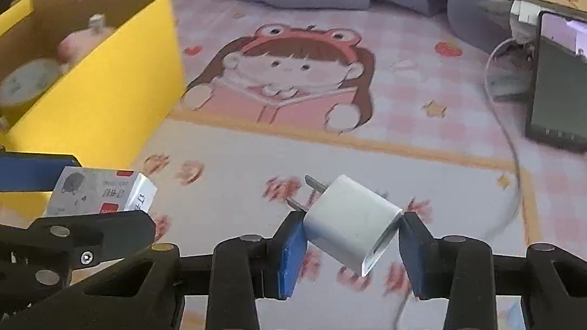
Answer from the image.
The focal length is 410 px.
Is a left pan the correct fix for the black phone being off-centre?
no
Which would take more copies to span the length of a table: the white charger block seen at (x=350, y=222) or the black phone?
the white charger block
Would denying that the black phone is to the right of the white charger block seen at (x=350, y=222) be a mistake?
yes
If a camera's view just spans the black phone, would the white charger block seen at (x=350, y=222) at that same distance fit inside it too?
yes
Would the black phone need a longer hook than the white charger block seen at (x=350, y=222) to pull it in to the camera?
yes
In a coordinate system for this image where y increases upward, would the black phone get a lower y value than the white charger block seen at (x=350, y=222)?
no
